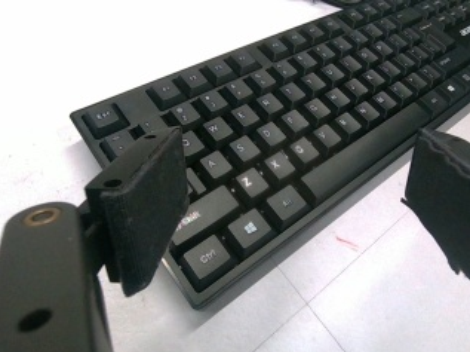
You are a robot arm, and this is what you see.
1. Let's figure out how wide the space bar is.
0.017 m
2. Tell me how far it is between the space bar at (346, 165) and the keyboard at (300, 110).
0.047 m
